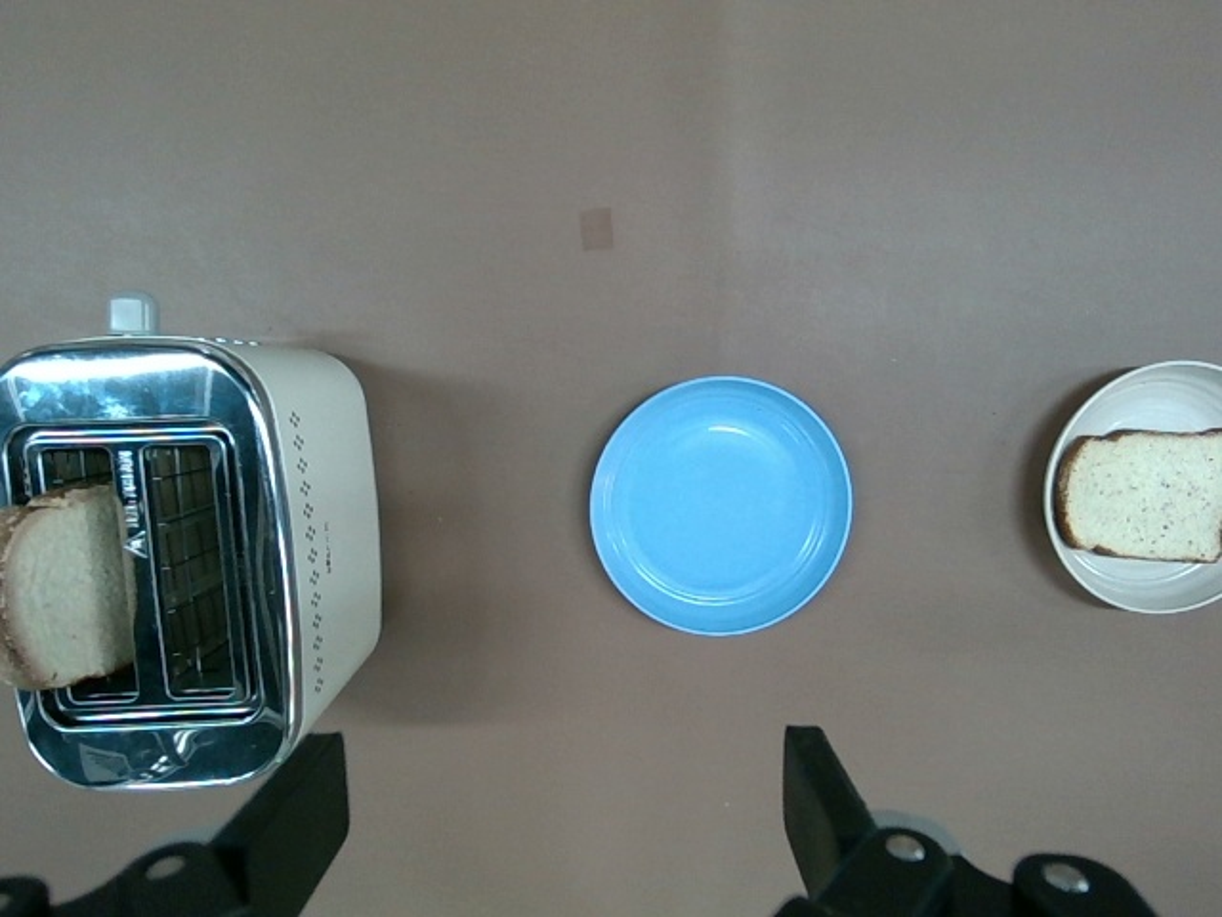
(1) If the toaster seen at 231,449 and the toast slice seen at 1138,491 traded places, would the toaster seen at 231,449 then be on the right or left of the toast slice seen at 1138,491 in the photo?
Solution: Right
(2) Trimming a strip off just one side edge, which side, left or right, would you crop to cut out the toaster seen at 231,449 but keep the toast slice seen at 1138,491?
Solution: Left
